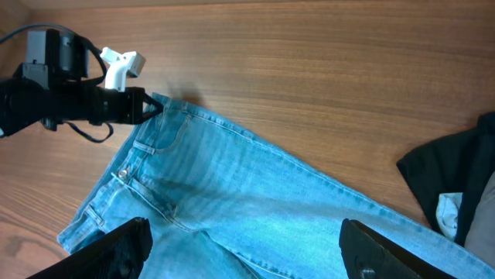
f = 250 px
Going 190 millimetres along the direction the fingers point: short of the black garment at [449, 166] still?
Options: Yes | No
Answer: Yes
Does the denim at [246, 211] lie closer than 500 millimetres to the tips of the claw?
Options: No | Yes
Answer: Yes
Is the black garment leftwards compared to the claw?
Options: Yes | No
Answer: No
